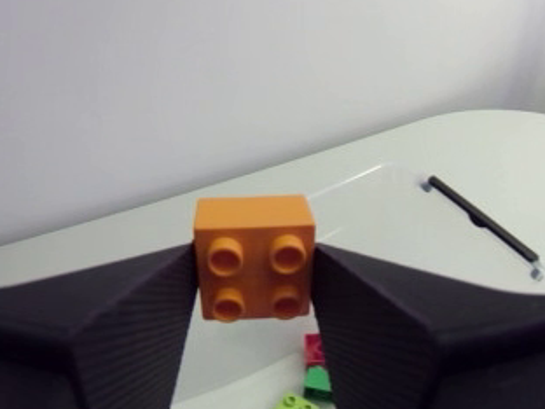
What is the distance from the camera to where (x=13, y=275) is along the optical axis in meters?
0.437

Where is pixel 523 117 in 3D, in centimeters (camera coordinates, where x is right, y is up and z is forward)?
(52.7, 16.0, 69.4)

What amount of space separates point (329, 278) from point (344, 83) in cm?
54.0

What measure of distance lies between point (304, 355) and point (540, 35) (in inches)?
36.61

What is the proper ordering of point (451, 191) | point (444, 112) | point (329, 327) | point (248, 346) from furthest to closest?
point (444, 112) → point (248, 346) → point (451, 191) → point (329, 327)

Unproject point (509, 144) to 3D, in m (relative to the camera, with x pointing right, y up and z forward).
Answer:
(0.437, 0.095, 0.630)

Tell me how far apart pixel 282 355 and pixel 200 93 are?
33.0 cm

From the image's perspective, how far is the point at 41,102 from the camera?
398 millimetres

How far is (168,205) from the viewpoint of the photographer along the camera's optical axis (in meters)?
0.543

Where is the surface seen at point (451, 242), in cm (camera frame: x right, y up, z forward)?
(13.7, -3.2, 28.2)

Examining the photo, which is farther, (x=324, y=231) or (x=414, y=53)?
(x=414, y=53)

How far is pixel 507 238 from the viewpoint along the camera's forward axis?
23.5 centimetres

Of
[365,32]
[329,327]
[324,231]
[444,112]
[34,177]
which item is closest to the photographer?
[329,327]

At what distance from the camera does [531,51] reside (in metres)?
0.778

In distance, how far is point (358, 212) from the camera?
31.3cm

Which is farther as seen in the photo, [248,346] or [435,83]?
[435,83]

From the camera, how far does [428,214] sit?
29.6cm

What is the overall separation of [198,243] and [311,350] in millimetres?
290

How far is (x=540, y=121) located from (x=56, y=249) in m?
0.908

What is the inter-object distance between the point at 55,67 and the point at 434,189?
40.8 cm

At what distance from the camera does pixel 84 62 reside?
0.394 meters

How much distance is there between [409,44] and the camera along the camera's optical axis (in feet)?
1.939

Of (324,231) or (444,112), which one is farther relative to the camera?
(444,112)
